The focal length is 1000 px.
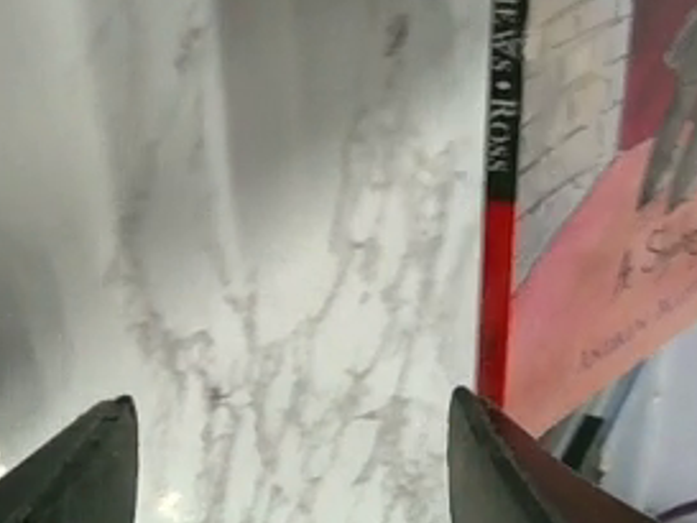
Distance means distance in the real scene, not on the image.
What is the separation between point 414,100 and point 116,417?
14.2 cm

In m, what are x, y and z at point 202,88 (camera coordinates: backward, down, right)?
(-0.173, -0.030, -0.025)

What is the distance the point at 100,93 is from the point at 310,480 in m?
0.128

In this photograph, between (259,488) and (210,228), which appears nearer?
(210,228)

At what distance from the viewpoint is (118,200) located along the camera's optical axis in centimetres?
15.9

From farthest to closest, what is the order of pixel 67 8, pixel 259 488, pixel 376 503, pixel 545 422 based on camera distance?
1. pixel 376 503
2. pixel 259 488
3. pixel 545 422
4. pixel 67 8

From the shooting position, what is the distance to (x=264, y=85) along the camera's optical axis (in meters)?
0.190

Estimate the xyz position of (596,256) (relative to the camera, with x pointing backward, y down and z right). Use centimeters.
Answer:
(-16.3, -0.1, 4.0)

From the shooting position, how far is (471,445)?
12.7 centimetres

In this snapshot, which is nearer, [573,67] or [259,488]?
[573,67]

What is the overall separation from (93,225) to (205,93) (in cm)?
3.4

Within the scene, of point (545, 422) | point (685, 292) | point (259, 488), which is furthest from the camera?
point (259, 488)

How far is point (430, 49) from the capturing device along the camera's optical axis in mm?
255

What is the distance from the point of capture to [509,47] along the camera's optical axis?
5.12 inches

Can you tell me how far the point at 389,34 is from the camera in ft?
0.765

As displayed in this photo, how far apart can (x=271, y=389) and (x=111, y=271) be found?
67 millimetres

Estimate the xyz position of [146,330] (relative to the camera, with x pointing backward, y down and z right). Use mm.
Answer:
(-173, 12, -35)

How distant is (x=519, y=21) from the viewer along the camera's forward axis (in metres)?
0.129

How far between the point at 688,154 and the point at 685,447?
2.160 feet

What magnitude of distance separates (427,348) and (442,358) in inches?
0.65

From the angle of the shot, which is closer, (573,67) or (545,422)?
(573,67)

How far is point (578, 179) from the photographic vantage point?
0.151 metres

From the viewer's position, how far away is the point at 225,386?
200 mm
